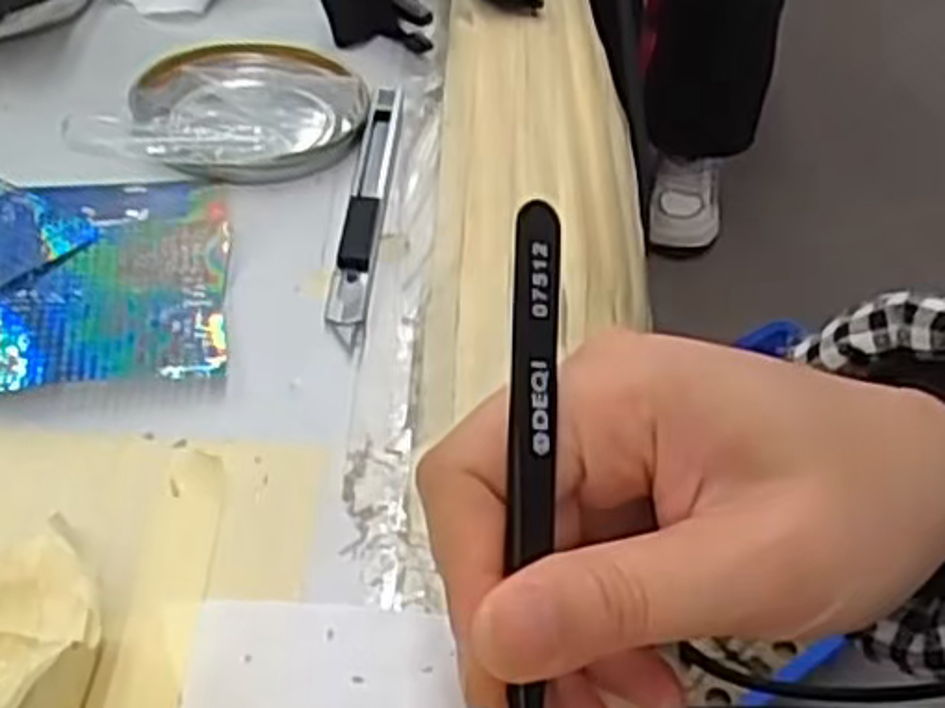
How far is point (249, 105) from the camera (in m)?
0.398
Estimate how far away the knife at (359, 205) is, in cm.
37.1
